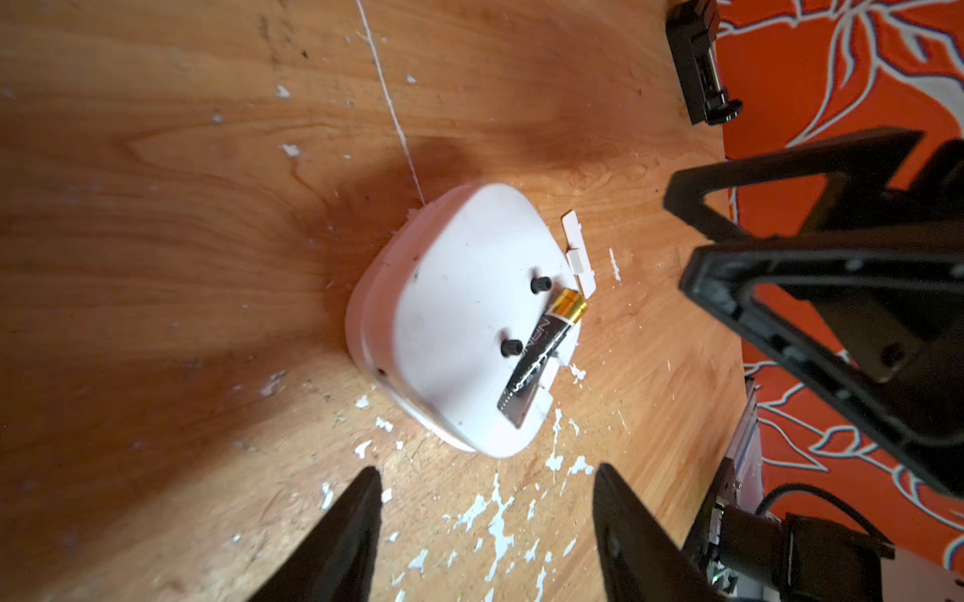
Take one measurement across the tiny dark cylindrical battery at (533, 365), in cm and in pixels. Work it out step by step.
True size ~ 5.9 cm
Edges: (506, 416), (575, 291)
Apparent size = sqrt((575 - 506)**2 + (416 - 291)**2) = 143 px
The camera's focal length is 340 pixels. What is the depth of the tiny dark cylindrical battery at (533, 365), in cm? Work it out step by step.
Depth = focal length * true size / apparent size = 340 * 5.9 / 143 = 14.0 cm
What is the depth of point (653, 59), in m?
0.332
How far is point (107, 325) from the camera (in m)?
0.087
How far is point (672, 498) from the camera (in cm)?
33.8
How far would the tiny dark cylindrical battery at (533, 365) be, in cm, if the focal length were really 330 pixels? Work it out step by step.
Depth = focal length * true size / apparent size = 330 * 5.9 / 143 = 13.6 cm
